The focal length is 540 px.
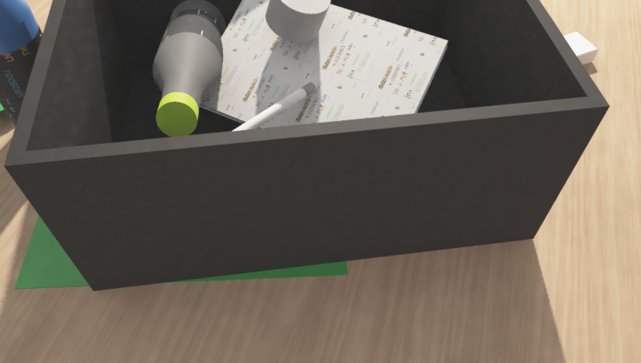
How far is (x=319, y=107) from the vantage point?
1.617 ft

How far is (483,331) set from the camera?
0.451m

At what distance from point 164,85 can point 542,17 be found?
31.0 centimetres

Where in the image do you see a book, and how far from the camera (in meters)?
(335, 61), 0.504 meters

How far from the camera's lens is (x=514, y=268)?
1.601ft

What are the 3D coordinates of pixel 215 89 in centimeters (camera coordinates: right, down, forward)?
(-9.4, -8.2, 48.5)

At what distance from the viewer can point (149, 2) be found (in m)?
0.582

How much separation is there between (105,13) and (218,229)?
0.949ft

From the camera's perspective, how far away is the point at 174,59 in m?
0.453

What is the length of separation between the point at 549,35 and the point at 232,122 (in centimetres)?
32.9

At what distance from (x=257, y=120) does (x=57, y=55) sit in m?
0.161

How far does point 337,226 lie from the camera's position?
0.444 metres

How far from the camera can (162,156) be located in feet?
1.154

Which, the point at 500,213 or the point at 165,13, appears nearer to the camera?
the point at 500,213

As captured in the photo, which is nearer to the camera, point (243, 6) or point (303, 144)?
point (303, 144)

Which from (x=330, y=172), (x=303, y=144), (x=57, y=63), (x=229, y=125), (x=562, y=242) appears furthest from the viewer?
(x=229, y=125)

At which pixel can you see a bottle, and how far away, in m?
[188,65], 0.449 m

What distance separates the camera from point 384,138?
366 millimetres

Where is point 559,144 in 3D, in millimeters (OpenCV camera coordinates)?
(176, -27, 398)
